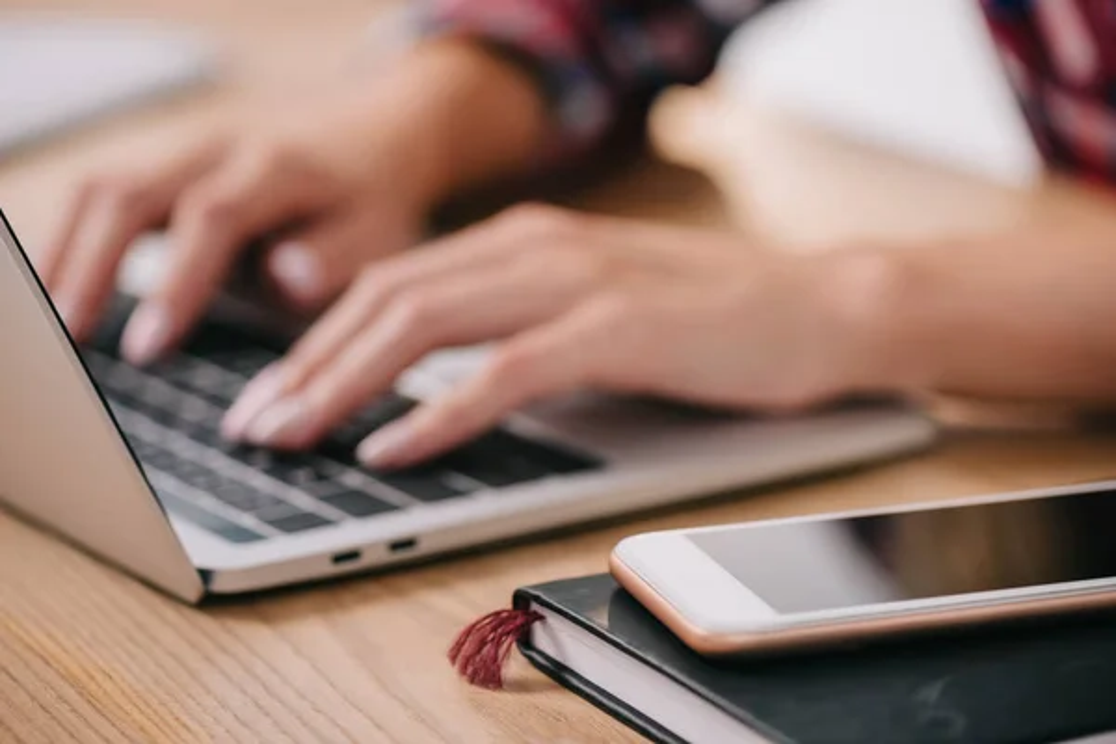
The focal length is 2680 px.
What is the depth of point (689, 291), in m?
0.894
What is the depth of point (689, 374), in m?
0.874
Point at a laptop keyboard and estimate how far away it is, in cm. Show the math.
Pixel: (285, 478)
Edge pixels: (118, 419), (594, 467)
Size in pixels = √((594 - 118)² + (467 - 419)²) = 478 px
Real size ≈ 15.0 cm
Distance from the camera = focal length × real size / size in pixels = 2680 × 15.0 / 478 = 84.1 cm
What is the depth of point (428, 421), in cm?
83.0
